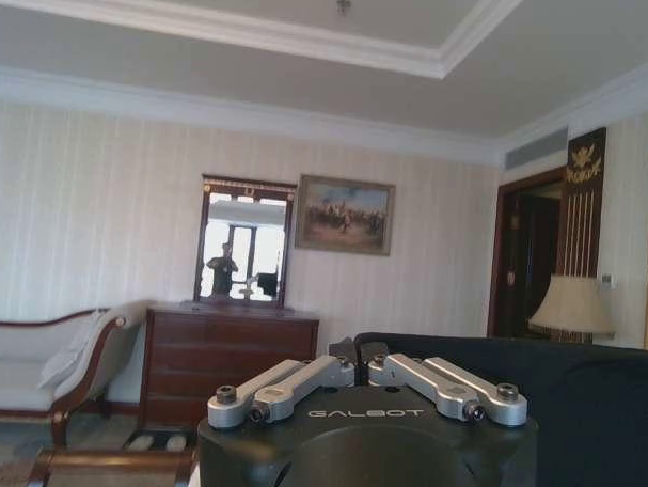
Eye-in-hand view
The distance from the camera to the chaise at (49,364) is 8.6 feet.
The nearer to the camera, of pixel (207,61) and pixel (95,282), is pixel (207,61).
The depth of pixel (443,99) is 9.8 feet.
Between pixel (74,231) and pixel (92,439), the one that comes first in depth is pixel (92,439).
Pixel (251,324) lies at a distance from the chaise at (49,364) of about 4.2 feet.
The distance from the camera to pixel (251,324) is 9.5 feet.
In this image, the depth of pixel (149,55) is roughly 8.8 feet.
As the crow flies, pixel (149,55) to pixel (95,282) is 5.5 feet.
